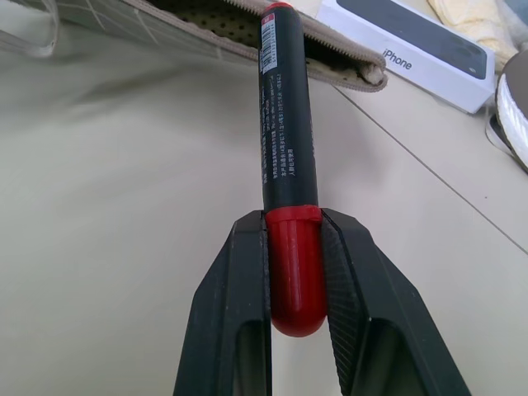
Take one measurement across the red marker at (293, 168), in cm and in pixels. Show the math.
Real size ~ 1.5 cm
Edge pixels: (262, 171), (314, 167)
Size in pixels = sqrt((314 - 262)**2 + (171 - 167)**2) = 52 px
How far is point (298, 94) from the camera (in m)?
0.105
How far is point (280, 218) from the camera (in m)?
0.088
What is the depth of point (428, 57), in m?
0.294
